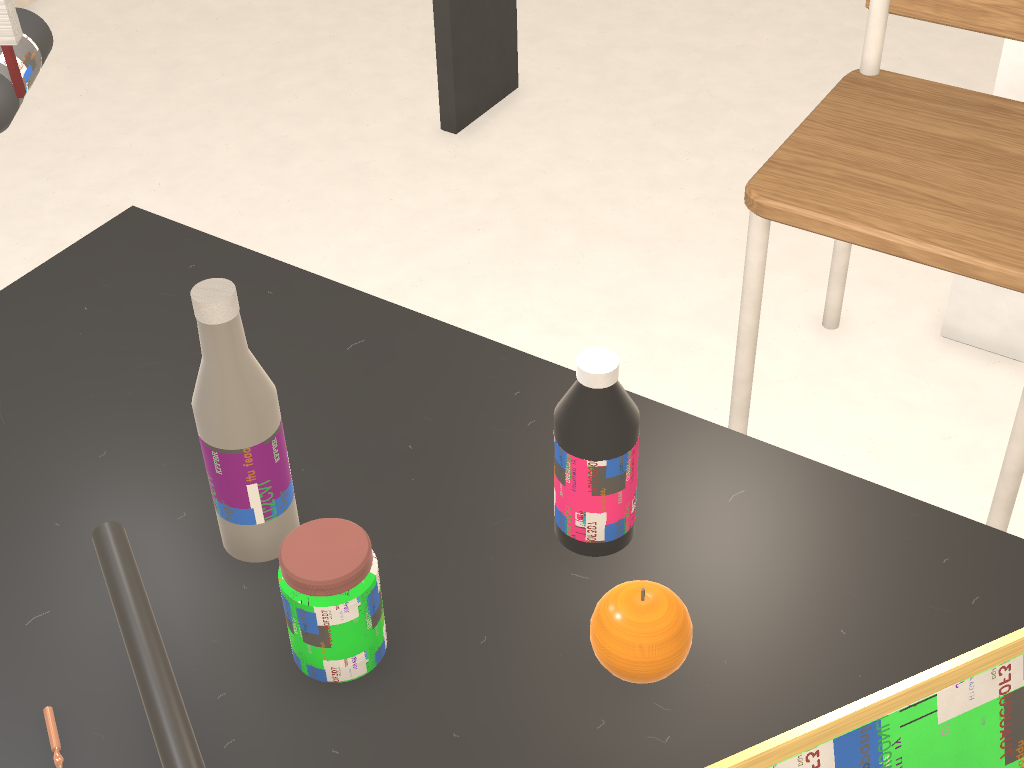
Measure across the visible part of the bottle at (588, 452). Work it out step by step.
Physical size ≈ 6.0 cm
Endpoints: (554, 452), (637, 452)
Size in the image = 637 − 554 = 83 px
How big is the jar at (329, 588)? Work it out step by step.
Physical size ≈ 11.4 cm
Endpoints: (321, 518), (341, 681)
Size in the image = √((341 − 321)² + (681 − 518)²) = 164 px
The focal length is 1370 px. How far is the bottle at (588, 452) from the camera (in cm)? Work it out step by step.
Depth = focal length × physical size ÷ size in the image = 1370 × 6.0 ÷ 83 = 99.0 cm
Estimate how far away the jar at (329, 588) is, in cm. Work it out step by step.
Depth = focal length × physical size ÷ size in the image = 1370 × 11.4 ÷ 164 = 95.2 cm
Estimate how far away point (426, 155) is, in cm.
275.2
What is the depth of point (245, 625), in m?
0.993
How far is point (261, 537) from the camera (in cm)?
102.5
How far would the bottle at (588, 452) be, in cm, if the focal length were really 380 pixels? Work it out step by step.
Depth = focal length × physical size ÷ size in the image = 380 × 6.0 ÷ 83 = 27.5 cm
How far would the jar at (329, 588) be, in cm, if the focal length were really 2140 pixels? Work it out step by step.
Depth = focal length × physical size ÷ size in the image = 2140 × 11.4 ÷ 164 = 148.8 cm
